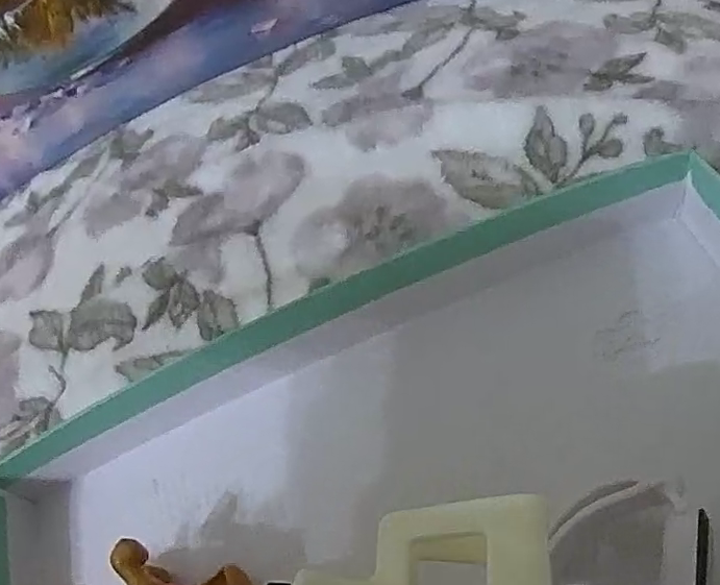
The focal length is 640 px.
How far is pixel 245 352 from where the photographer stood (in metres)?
0.216

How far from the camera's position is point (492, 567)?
0.105 metres

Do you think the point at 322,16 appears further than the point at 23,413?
Yes

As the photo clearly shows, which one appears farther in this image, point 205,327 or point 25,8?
point 25,8

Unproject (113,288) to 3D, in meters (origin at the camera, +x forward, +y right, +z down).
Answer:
(0.293, -0.118, -0.006)

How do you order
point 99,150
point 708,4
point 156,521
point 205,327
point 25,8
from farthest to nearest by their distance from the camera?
point 99,150 > point 25,8 > point 708,4 > point 205,327 > point 156,521

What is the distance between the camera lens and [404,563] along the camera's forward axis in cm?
11.4

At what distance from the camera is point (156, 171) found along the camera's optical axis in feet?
1.104

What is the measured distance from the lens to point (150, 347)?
0.262m

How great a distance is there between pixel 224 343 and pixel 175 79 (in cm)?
23.0

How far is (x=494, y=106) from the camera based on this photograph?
277 mm

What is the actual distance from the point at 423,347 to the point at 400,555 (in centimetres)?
10.6

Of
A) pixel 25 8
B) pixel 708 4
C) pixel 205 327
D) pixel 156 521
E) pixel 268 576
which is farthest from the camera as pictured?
pixel 25 8

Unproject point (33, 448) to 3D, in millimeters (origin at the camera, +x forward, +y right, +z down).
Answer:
(219, -126, 53)

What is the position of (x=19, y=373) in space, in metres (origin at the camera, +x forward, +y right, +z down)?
(0.287, -0.171, 0.032)

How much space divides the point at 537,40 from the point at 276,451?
23.4 centimetres

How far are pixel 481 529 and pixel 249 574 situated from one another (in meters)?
0.110

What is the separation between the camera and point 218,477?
0.701ft

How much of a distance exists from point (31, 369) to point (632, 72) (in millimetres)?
315

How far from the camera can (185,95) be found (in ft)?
1.229

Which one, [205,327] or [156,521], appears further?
[205,327]

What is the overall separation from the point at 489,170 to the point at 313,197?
0.076m

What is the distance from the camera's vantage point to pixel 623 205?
0.208 m
